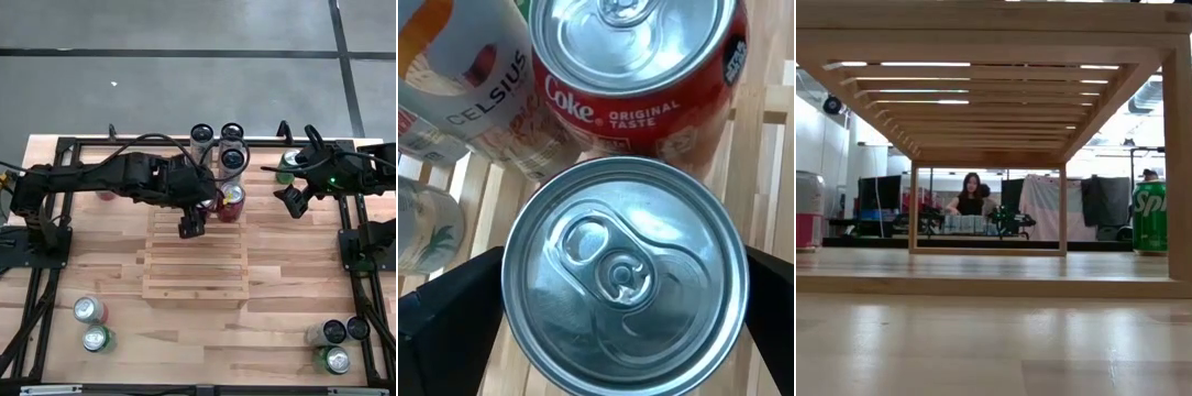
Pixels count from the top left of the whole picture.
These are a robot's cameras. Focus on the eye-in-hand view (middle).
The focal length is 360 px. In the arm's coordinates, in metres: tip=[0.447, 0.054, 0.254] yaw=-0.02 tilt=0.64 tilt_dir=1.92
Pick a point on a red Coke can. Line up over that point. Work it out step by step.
Red Coke can: at (645, 67)
Going straight down, the gripper lands at: (623, 262)
Error right in the image ≈ 0.012 m
Error up in the image ≈ 0.043 m
Image right, in the arm's axes = (cos(yaw), sin(yaw)) = (cos(-0.02), sin(-0.02)) = (1.000, -0.020)
Image up, in the arm's axes = (-sin(yaw), cos(yaw)) = (0.020, 1.000)
Move = error right × image right + error up × image up = 0.012 × (1.000, -0.020) + 0.043 × (0.020, 1.000) = (0.013, 0.043) m
Goal = tip + move = (0.447, 0.054) + (0.013, 0.043) = (0.460, 0.097) m
Length of the move = √(0.013² + 0.043²) = 0.045 m
Lined up already (within 0.02 m)? 0.045 ≥ 0.02, so no
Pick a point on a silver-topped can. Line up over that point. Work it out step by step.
Silver-topped can: at (623, 274)
Going straight down, the gripper lands at: (623, 262)
Error right in the image ≈ 0.004 m
Error up in the image ≈ -0.005 m
Image right, in the arm's axes = (cos(yaw), sin(yaw)) = (cos(-0.02), sin(-0.02)) = (1.000, -0.020)
Image up, in the arm's axes = (-sin(yaw), cos(yaw)) = (0.020, 1.000)
Move = error right × image right + error up × image up = 0.004 × (1.000, -0.020) + (-0.005) × (0.020, 1.000) = (0.004, -0.005) m
Goal = tip + move = (0.447, 0.054) + (0.004, -0.005) = (0.451, 0.049) m
Length of the move = √(0.004² + (-0.005)²) = 0.006 m
Lined up already (within 0.02 m)? 0.006 < 0.02, so yes
